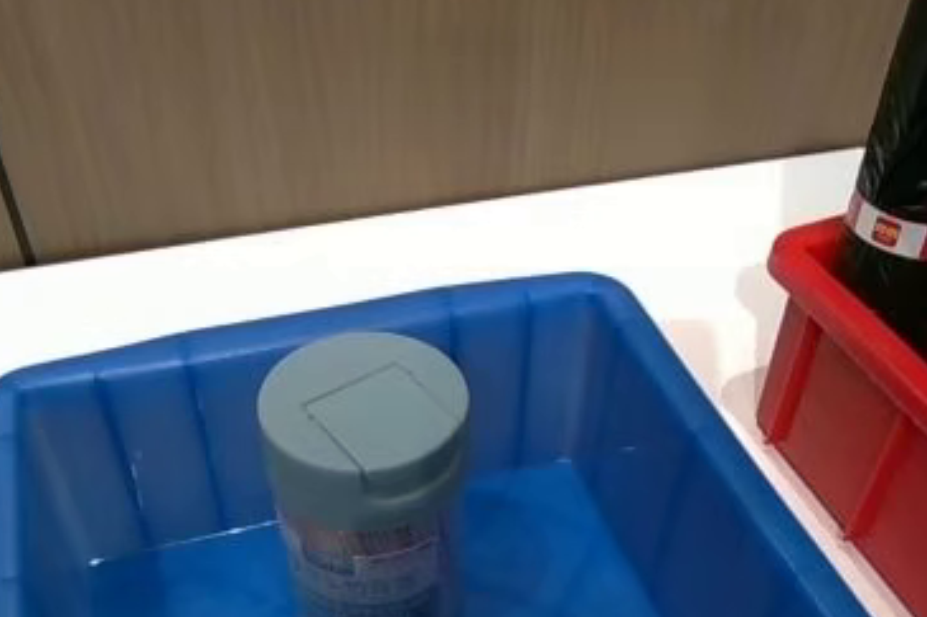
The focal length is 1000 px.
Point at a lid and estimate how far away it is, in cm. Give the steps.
Pixel: (361, 412)
Endpoints: (266, 447), (468, 409)
Span in the image = sqrt((468 - 266)^2 + (447 - 409)^2) = 206 px
Actual span: about 4.4 cm
Distance from the camera = focal length * actual span / span in the image = 1000 * 4.4 / 206 = 21.4 cm
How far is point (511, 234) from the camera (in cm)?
43.4
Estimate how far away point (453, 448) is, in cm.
21.7
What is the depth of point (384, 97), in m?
0.405
